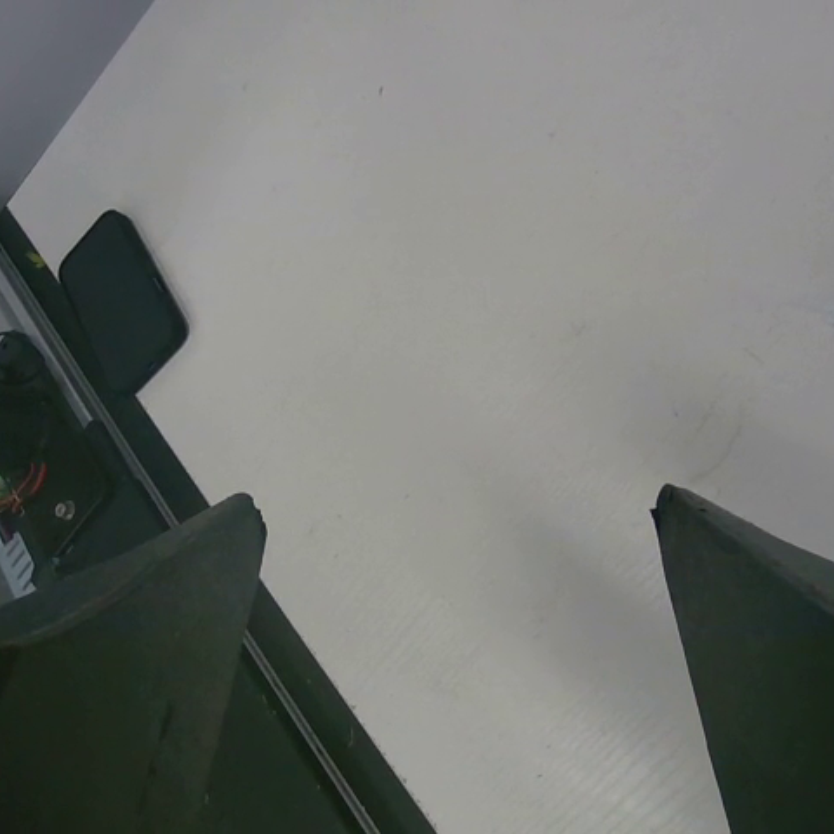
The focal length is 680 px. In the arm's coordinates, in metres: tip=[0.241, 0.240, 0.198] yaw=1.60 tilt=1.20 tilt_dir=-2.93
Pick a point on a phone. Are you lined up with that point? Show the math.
Phone: pixel (134, 322)
Where the gripper would land if lowered straight down: (631, 564)
Error right in the image ≈ -0.340 m
Error up in the image ≈ 0.179 m
Image right, in the arm's axes = (cos(yaw), sin(yaw)) = (cos(1.60), sin(1.60)) = (-0.029, 1.000)
Image up, in the arm's axes = (-sin(yaw), cos(yaw)) = (-1.000, -0.029)
Move = error right × image right + error up × image up = -0.340 × (-0.029, 1.000) + 0.179 × (-1.000, -0.029) = (-0.169, -0.345) m
Target = tip + move = (0.241, 0.240) + (-0.169, -0.345) = (0.072, -0.105) m
Distance to move = √((-0.169)² + (-0.345)²) = 0.384 m
Lined up (within 0.02 m)? 0.384 ≥ 0.02, so no
